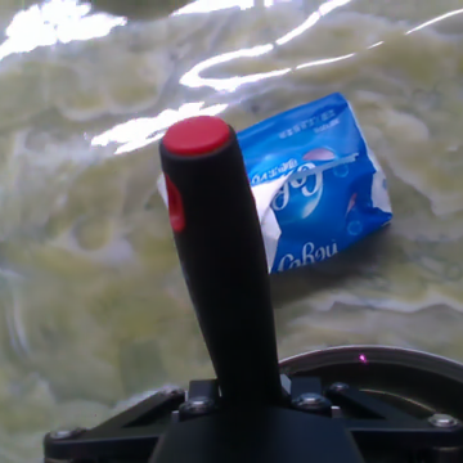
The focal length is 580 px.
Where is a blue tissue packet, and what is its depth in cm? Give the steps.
Position in the image: (308, 154)
Endpoints: (285, 112), (337, 251)
Span in the image = √((337 - 285)² + (251 - 112)²) = 148 px
Real span ≈ 10.4 cm
Distance = focal length × real span / span in the image = 580 × 10.4 / 148 = 40.8 cm
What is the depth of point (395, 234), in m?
0.422
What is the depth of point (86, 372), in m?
0.419
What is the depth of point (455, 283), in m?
0.411
